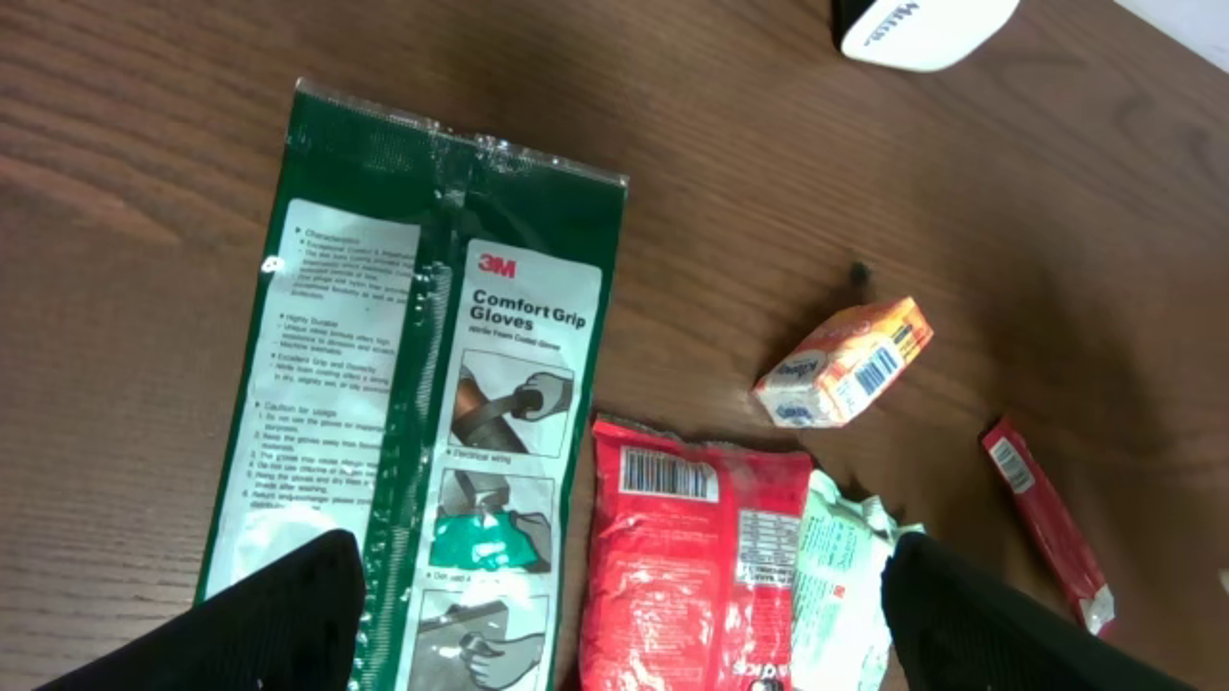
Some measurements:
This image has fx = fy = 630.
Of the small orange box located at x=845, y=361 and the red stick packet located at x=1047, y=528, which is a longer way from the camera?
red stick packet
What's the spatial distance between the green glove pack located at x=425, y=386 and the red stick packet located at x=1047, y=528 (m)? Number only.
0.368
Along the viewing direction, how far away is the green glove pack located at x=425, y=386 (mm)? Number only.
247
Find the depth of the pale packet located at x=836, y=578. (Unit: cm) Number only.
29.4
